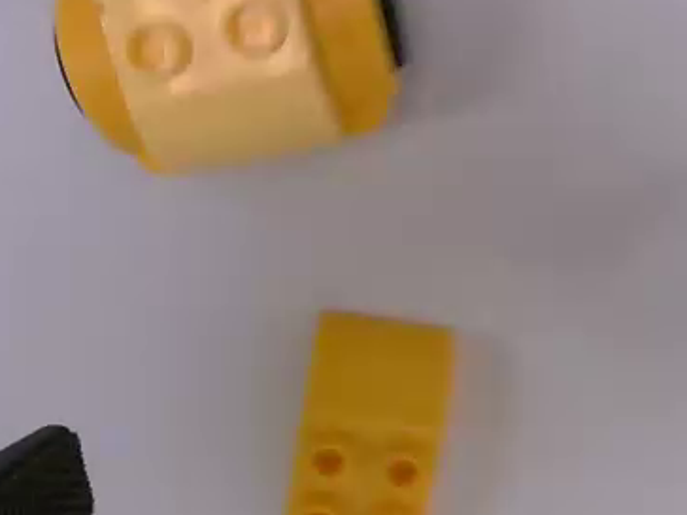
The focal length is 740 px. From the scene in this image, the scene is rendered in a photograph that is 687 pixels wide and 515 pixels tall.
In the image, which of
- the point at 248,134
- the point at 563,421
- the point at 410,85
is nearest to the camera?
the point at 248,134

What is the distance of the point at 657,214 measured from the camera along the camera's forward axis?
0.17 meters

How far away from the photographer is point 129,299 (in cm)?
18.5

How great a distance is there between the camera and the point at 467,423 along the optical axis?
7.49 inches

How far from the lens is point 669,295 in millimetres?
175

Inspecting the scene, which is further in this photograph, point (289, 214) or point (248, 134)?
point (289, 214)

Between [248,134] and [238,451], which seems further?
[238,451]

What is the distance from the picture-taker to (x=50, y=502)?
0.311ft

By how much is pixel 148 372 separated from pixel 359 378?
0.182 ft

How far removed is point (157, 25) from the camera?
12.6cm

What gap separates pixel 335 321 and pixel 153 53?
78 millimetres

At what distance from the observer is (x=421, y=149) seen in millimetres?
168

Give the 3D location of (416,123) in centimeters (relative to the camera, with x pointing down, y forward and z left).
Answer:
(-3.1, 16.6, -1.7)

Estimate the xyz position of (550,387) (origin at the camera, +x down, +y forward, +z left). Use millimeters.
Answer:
(33, 186, -52)

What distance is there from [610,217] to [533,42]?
0.150ft

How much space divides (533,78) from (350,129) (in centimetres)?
4.7

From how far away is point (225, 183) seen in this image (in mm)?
174

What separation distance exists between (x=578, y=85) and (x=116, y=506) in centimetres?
15.7

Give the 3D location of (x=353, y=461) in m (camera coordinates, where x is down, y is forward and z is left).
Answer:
(0.045, 0.171, -0.003)

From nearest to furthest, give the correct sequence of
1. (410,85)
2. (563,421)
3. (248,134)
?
1. (248,134)
2. (410,85)
3. (563,421)

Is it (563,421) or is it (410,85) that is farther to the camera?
(563,421)

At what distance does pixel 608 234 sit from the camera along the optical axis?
0.17 m

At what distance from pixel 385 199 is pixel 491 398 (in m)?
0.06
